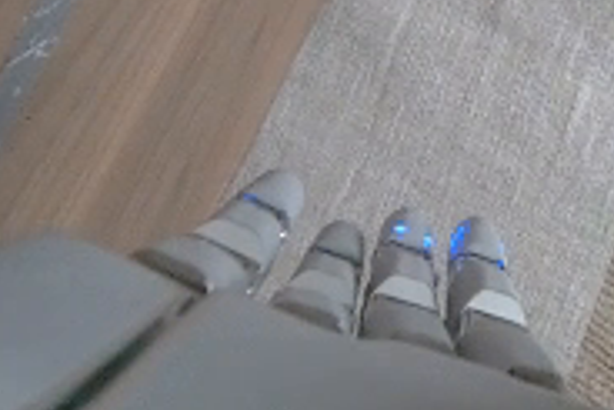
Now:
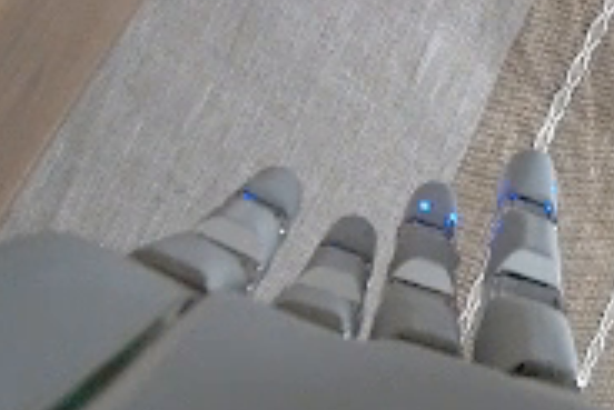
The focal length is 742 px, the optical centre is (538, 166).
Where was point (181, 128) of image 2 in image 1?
[328, 213]
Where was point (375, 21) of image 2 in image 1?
[519, 76]
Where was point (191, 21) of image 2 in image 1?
[331, 99]
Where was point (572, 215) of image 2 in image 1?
out of view
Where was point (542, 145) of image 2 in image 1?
out of view
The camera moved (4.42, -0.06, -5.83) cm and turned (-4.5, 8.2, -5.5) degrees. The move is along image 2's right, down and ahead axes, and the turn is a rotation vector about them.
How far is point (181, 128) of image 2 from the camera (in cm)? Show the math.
In image 1: (328, 213)
Lens distortion: small
Without the rotation = (328, 213) rotated by (4.5, -8.2, 5.5) degrees = (207, 129)
Shift in x = 207 − 181 = 26 px
Pixels from centre = 207 − 538 = -331 px
Depth = (focal length × move right − pixels from centre × move ahead) / shift = (742 × 4.42 − (-331) × (-5.83)) / 26 = (3279.64 − 1929.73) / 26 = 1349.91 / 26 = 51.9 cm
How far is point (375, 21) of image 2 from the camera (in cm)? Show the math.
In image 1: (519, 76)
Lens distortion: small, but non-square pixels can throw off triangulation
Estimated depth ≈ 55.1 cm
